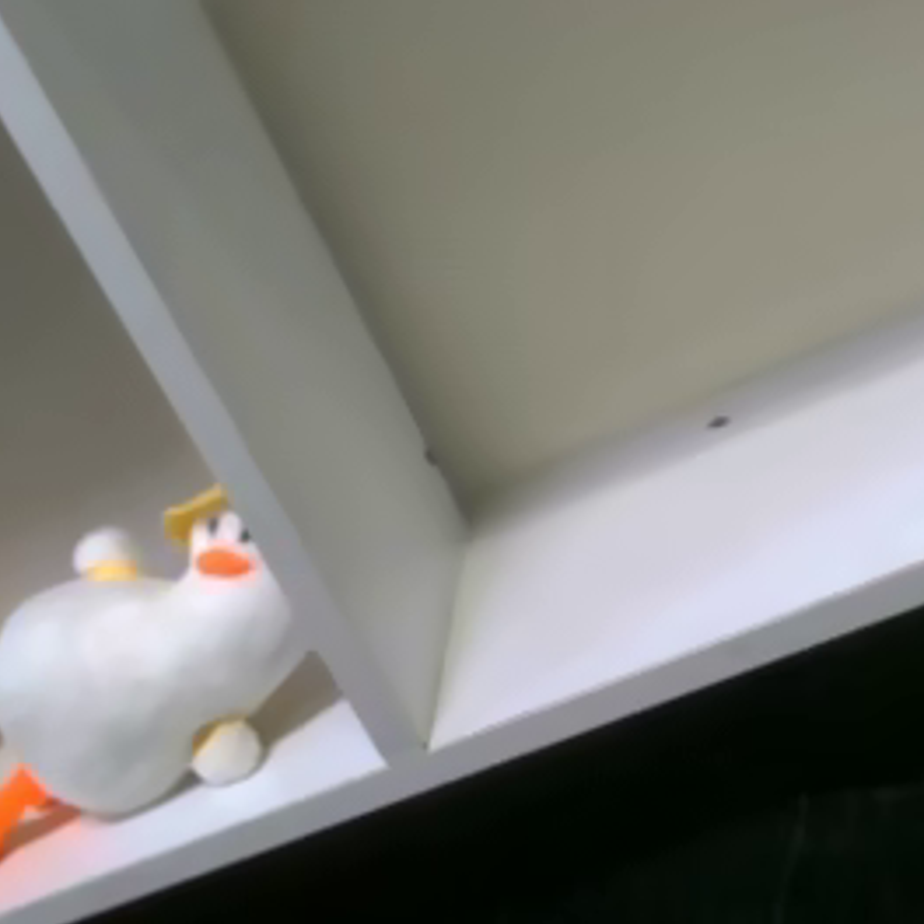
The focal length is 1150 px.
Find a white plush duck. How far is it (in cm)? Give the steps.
Location: (145, 659)
Endpoints: (46, 593), (128, 809)
Size in the image = sqrt((128 - 46)**2 + (809 - 593)**2) = 231 px
Physical size ~ 7.3 cm
Depth = focal length * physical size / size in the image = 1150 * 7.3 / 231 = 36.3 cm
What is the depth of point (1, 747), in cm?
47.2
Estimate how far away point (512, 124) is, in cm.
43.3
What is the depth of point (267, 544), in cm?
29.6
